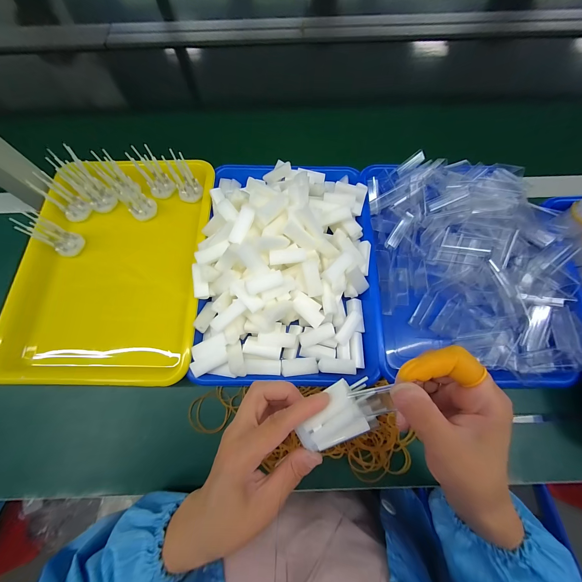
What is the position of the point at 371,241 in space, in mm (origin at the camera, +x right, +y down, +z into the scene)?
(113, -70, 350)

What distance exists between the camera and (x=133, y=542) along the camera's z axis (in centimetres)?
20.4

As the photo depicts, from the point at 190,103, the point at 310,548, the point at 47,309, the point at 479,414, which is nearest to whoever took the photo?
the point at 479,414

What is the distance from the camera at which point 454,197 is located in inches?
13.98

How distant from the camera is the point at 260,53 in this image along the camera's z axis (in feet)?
4.001

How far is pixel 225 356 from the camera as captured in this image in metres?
0.297

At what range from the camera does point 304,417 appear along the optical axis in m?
0.193

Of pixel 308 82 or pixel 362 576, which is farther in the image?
pixel 308 82

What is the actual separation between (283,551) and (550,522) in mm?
608

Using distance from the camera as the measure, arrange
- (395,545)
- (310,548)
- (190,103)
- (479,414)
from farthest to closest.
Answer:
(190,103)
(395,545)
(310,548)
(479,414)

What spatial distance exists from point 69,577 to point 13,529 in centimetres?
96.3

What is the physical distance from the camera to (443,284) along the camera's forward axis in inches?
13.39

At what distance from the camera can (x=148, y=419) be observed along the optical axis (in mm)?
378

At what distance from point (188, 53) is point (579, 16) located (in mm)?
1746

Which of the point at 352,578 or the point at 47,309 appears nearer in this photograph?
the point at 352,578

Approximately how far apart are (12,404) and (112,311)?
0.170 meters

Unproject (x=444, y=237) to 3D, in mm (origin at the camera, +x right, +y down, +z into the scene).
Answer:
(219, -76, 354)

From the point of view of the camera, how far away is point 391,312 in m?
0.345

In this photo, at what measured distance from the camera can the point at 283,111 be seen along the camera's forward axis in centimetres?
155.1

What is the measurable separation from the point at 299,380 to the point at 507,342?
271mm

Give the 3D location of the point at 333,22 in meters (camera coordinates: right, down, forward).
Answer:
(0.230, -1.450, 1.335)

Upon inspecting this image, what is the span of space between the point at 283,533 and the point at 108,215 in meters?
0.484
